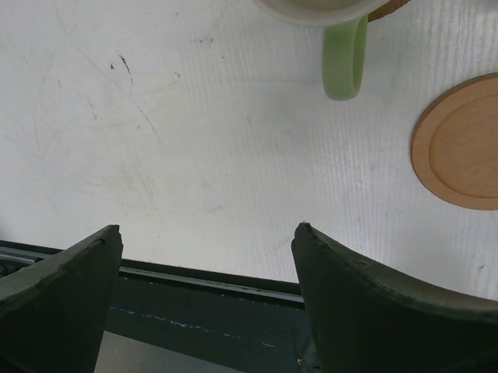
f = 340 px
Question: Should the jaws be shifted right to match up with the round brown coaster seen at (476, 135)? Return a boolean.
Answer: true

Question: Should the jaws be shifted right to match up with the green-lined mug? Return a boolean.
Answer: true

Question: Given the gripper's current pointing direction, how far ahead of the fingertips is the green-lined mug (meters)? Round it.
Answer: 0.05 m

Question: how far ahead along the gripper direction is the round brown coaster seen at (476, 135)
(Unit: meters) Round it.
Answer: 0.08 m

